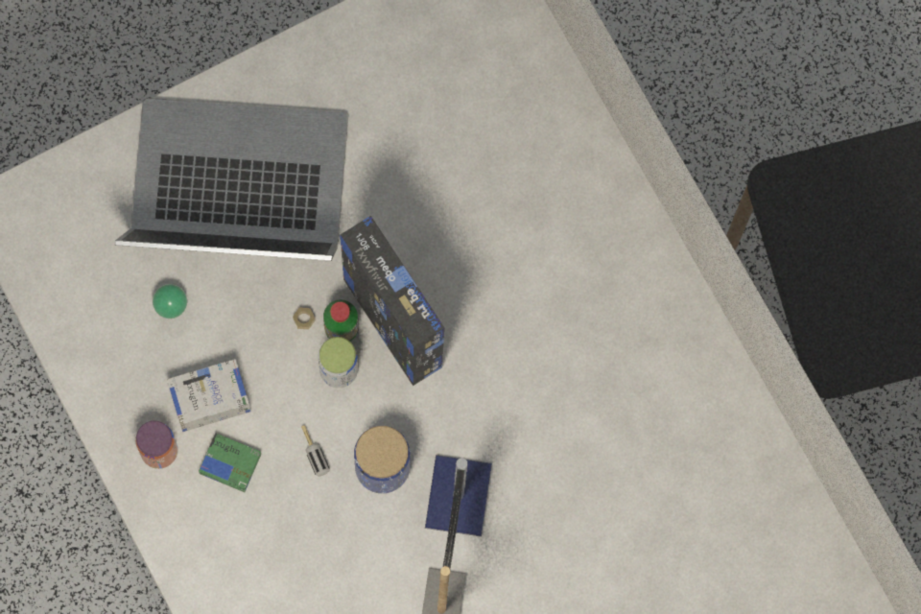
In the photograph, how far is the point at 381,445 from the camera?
15.617 feet

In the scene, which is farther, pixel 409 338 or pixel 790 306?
pixel 790 306

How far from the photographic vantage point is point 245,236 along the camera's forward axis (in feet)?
16.297

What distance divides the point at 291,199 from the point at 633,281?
57.9cm

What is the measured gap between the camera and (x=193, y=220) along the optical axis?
195.71 inches

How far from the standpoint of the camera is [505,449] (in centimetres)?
490.5

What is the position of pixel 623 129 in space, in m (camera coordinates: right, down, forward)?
(0.268, -0.292, 5.003)

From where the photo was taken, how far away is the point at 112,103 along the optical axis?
5822 millimetres

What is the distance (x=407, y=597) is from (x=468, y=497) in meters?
0.188

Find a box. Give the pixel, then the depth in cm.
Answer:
(229,462), 486.4 cm

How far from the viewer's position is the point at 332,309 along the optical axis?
15.868 feet

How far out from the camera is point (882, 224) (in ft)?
17.446

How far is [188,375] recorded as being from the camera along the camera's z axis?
4.858 meters

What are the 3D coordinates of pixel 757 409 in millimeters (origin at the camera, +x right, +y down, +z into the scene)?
(483, 166, 4929)

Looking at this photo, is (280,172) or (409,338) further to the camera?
(280,172)

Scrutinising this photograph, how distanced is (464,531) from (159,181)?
0.767 meters

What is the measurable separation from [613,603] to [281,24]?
1.557 m

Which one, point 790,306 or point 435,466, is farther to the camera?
point 790,306
